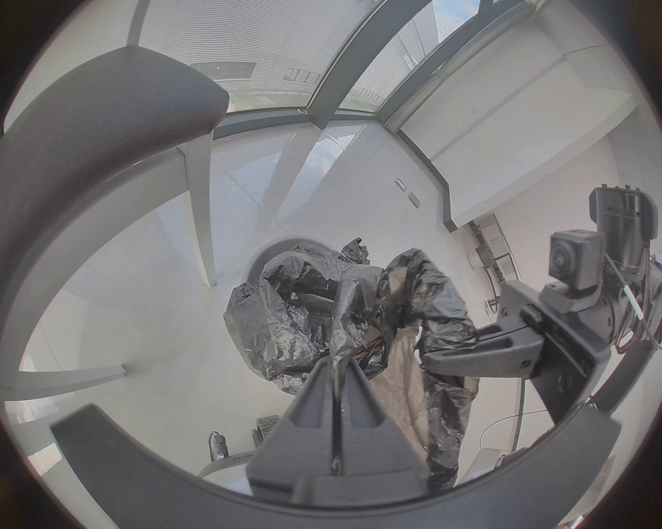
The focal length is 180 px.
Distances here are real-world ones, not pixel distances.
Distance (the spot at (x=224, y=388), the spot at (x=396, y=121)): 2994 mm
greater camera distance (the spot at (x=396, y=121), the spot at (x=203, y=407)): the spot at (x=396, y=121)
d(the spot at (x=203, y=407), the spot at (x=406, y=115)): 3108 mm
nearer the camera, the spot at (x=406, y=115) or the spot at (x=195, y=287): the spot at (x=195, y=287)
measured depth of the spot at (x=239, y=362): 388 mm
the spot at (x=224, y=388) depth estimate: 342 mm
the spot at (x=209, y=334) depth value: 376 mm
